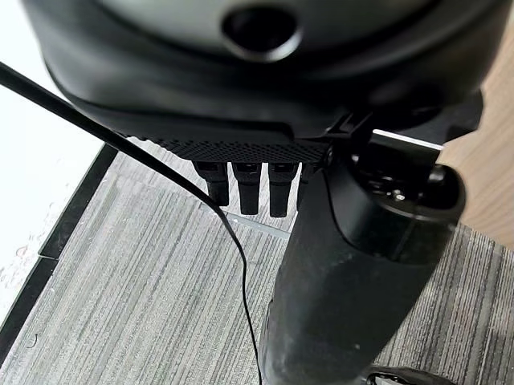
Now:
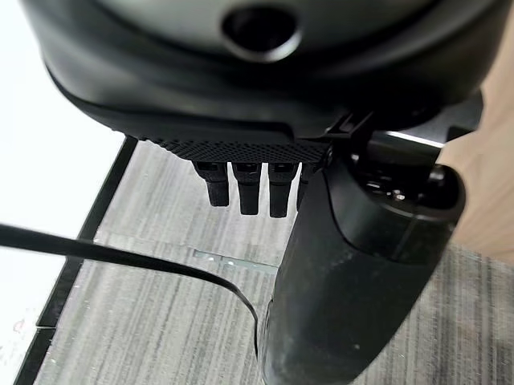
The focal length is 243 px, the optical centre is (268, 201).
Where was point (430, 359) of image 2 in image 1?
[419, 338]
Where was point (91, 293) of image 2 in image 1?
[95, 231]
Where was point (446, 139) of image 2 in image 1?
on the gripper
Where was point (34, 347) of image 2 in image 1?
[35, 275]
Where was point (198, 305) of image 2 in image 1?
[198, 256]
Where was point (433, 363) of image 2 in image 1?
[422, 342]
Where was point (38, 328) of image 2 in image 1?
[40, 257]
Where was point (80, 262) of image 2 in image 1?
[87, 199]
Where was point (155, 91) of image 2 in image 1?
on the gripper
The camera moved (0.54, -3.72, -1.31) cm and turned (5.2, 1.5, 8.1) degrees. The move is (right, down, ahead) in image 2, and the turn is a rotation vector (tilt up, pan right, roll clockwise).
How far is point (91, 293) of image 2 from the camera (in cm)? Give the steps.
In image 1: (95, 231)
Lens distortion: small
Without the rotation = (95, 231) rotated by (-5.2, -1.5, -8.1) degrees = (89, 280)
Disparity in y = 280 - 293 = -13 px
Pixels from centre = 280 - 201 = 79 px
Depth = (focal length · move down - pixels from centre · move ahead) / disparity = (243 · (-3.72) - 79 · (-1.31)) / (-13) = (-903.96 - (-103.49)) / (-13) = -800.47 / (-13) = 61.6 cm
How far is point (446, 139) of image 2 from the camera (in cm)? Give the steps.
In image 1: it moves with the camera, so can't triangulate
Depth by eye ≈ 5.8 cm
